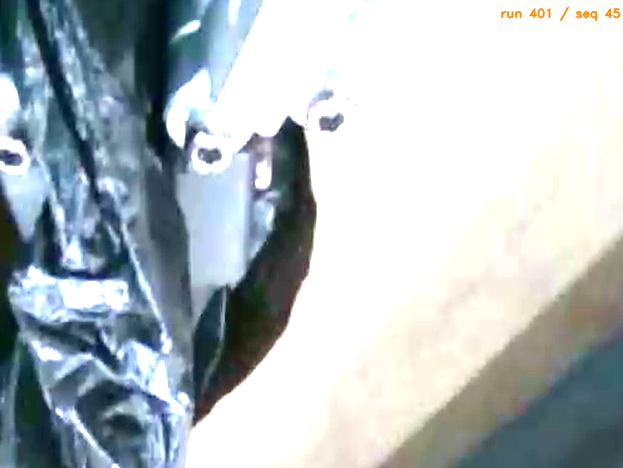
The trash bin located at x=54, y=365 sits 10.4 cm from the camera.
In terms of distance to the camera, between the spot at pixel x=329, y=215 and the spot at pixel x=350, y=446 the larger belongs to the spot at pixel x=350, y=446.
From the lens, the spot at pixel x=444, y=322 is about 80.4 cm away.
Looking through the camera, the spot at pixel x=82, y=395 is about 10.6 cm away.
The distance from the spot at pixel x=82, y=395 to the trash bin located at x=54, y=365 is 0.6 cm.
